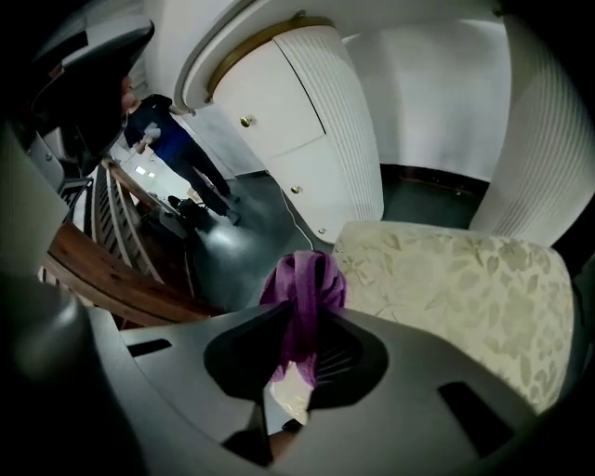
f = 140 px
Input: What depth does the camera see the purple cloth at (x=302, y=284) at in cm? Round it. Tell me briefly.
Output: The depth is 10 centimetres.
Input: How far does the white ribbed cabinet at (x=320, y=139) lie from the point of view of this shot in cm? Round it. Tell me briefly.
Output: Estimated at 29 centimetres.
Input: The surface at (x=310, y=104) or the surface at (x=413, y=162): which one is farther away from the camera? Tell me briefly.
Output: It would be the surface at (x=413, y=162).
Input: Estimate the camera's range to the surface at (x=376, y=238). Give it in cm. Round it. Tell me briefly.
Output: It's roughly 15 centimetres from the lens.
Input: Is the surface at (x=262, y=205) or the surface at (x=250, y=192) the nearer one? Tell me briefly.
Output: It looks like the surface at (x=262, y=205) is nearer.
